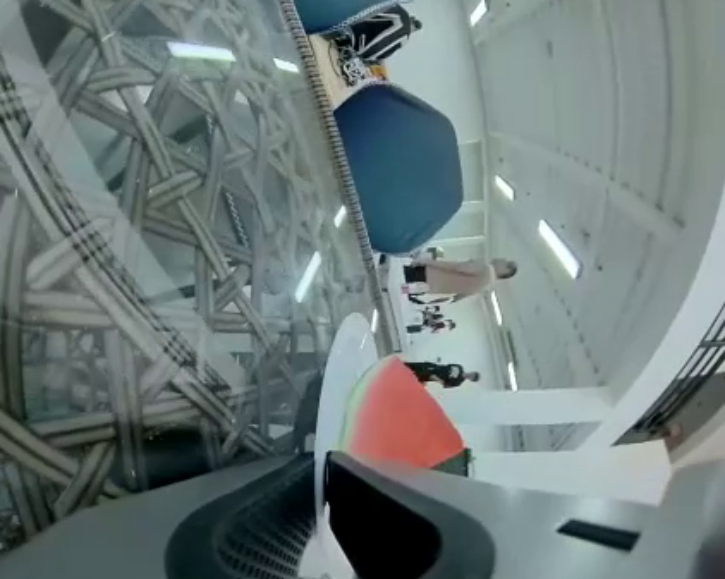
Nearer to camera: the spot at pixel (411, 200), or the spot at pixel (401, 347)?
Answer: the spot at pixel (411, 200)
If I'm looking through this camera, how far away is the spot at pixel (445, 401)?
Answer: 2.094 m, roughly.
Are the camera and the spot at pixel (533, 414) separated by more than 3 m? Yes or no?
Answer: no
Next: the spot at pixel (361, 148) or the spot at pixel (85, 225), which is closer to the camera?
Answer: That would be the spot at pixel (85, 225).
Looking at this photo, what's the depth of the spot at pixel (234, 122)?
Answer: Looks like 0.095 m.
